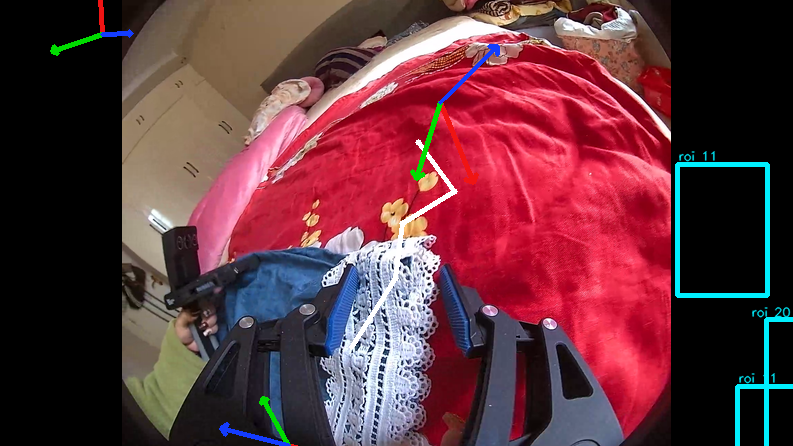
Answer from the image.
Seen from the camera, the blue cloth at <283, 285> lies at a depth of 19.0cm.
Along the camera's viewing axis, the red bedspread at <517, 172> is 12.1cm out.
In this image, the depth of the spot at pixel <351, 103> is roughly 51.6cm.
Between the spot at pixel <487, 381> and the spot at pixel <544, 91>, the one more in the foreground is the spot at pixel <487, 381>.
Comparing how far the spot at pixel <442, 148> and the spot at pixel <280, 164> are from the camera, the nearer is the spot at pixel <442, 148>.
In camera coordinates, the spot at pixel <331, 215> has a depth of 23.0cm.
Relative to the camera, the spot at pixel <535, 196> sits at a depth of 10.8cm.
